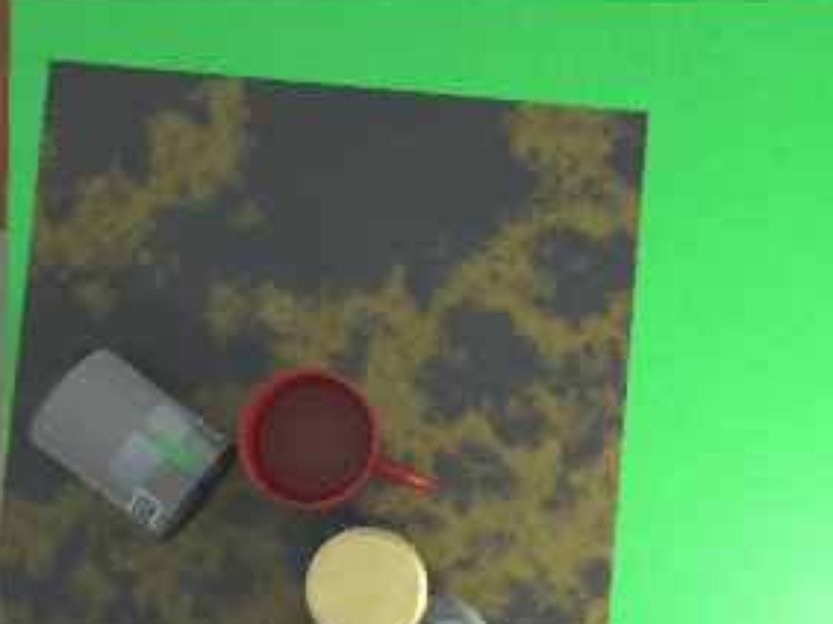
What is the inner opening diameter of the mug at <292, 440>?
7.7 cm

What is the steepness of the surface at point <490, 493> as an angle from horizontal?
0 deg

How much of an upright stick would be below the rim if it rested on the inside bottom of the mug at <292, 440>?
6.5 cm

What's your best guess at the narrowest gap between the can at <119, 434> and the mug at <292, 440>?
0.6 cm

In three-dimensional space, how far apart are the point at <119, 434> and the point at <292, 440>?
11.9 cm

